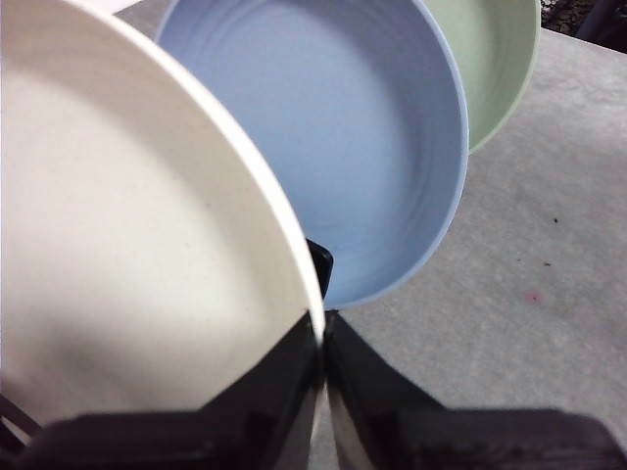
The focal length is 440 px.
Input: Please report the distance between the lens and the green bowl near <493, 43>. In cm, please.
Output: Roughly 32.0cm
